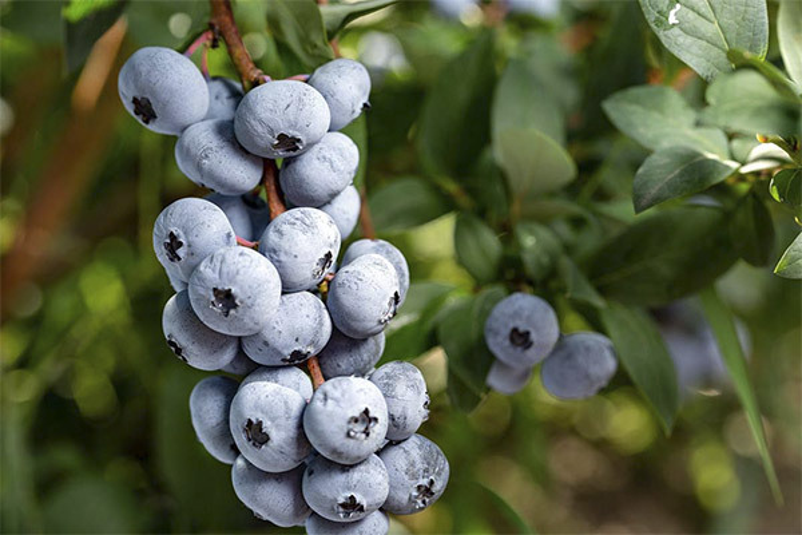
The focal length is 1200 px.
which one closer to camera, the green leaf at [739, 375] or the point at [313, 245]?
point at [313, 245]
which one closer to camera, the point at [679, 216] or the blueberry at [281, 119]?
blueberry at [281, 119]
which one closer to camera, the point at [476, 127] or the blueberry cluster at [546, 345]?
blueberry cluster at [546, 345]
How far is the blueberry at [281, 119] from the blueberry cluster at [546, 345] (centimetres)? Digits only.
8.0
